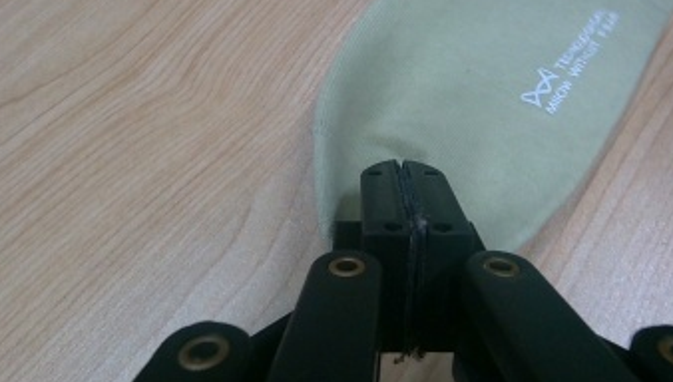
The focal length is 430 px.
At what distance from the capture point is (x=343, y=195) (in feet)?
0.336

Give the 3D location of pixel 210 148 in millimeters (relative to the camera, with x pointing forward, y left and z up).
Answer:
(130, 37, 13)

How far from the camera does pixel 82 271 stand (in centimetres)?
11.9

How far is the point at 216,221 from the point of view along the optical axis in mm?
120

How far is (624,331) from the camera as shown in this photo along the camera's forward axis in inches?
3.76

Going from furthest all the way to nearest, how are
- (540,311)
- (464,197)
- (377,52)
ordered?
(377,52)
(464,197)
(540,311)

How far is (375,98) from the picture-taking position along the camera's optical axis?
113 millimetres

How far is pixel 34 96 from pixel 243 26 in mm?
73

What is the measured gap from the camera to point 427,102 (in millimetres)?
109

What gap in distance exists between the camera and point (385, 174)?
9.5 centimetres

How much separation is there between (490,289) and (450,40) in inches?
3.08

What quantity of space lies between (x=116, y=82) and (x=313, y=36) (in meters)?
0.067

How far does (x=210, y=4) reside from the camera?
154mm

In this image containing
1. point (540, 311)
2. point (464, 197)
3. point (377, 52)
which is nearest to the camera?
point (540, 311)

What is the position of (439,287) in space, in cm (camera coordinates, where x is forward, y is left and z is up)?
(7.6, -1.8, -1.7)

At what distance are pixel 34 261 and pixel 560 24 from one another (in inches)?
6.33

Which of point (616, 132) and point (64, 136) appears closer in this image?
point (616, 132)

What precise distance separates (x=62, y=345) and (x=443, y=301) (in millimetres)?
96

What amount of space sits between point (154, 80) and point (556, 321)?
0.135 m

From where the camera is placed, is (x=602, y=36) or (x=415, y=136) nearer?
(x=415, y=136)

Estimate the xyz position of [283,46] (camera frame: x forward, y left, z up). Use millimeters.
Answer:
(142, 17, 47)

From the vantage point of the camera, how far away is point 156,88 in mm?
142
